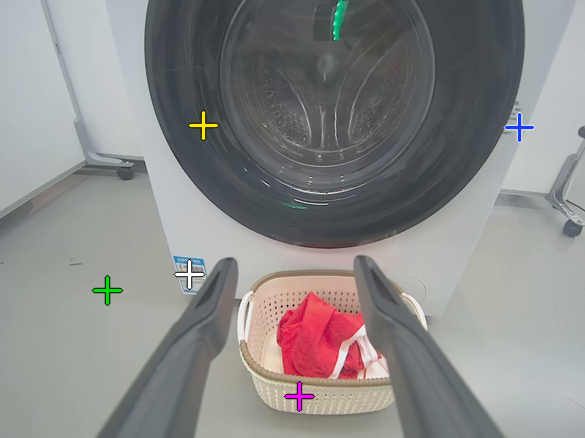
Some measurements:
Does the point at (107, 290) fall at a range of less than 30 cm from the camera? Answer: no
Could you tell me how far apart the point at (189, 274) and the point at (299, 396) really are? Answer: roughly 34.6 cm
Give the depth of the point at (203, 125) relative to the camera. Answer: roughly 45.4 cm
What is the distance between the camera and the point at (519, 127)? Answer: roughly 42.6 cm
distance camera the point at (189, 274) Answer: roughly 64.5 cm
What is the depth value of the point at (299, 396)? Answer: roughly 43.7 cm
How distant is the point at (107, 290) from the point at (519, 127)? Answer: roughly 80.7 cm
